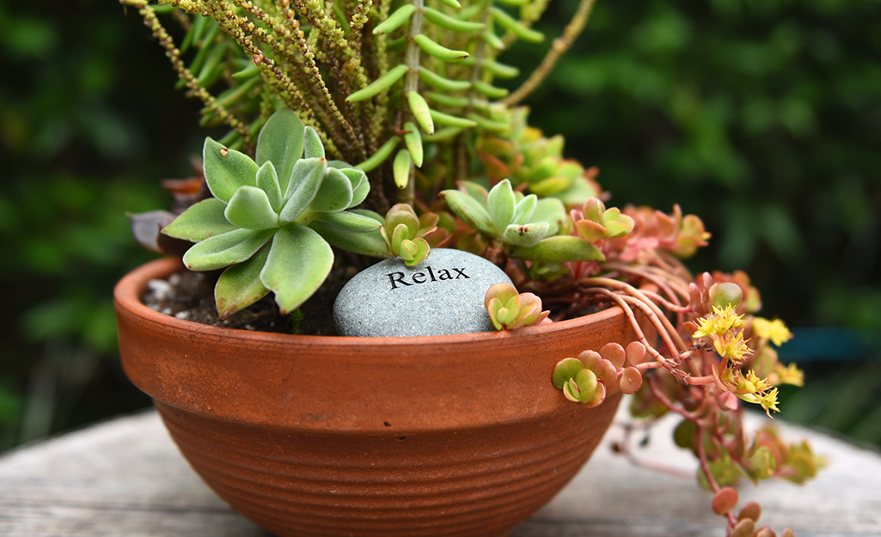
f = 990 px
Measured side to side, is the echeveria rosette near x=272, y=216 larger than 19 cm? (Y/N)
N.
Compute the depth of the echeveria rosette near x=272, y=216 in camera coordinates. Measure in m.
0.458 m.
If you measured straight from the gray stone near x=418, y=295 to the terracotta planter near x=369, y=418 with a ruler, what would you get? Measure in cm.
6.4 cm.
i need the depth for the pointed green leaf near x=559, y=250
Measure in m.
0.502 m.
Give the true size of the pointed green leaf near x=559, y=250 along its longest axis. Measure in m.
0.047 m.
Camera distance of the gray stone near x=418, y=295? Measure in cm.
47.2 cm.
